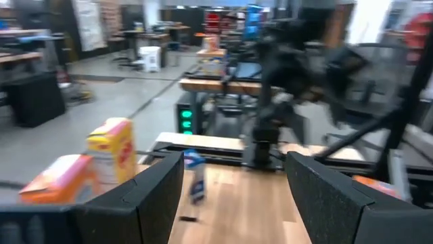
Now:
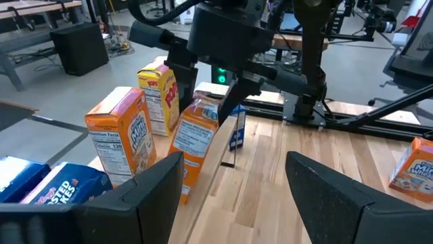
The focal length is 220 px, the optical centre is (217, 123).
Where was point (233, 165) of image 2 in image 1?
[195, 218]
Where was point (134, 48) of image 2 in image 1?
[96, 97]
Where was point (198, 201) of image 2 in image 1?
out of view
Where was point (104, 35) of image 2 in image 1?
[64, 84]
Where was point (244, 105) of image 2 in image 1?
[205, 153]
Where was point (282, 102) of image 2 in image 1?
[241, 147]
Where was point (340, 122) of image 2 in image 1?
hidden
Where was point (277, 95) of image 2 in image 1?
[237, 141]
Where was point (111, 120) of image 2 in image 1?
[52, 195]
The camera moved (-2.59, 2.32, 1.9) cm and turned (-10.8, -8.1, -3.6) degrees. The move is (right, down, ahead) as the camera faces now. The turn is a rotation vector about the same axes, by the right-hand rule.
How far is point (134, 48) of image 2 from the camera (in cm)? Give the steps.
Match in image 1: (96, 97)
Lens distortion: small
With the camera's turn undone = (96, 97) rotated by (10.8, 8.1, 3.6) degrees = (133, 50)
Disparity in y = 50 − 48 = 2 px, too small to triangulate
Depth by eye ≈ 395.7 cm
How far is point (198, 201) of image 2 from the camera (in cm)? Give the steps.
Match in image 1: out of view, so can't triangulate
Depth by eye ≈ 29.5 cm
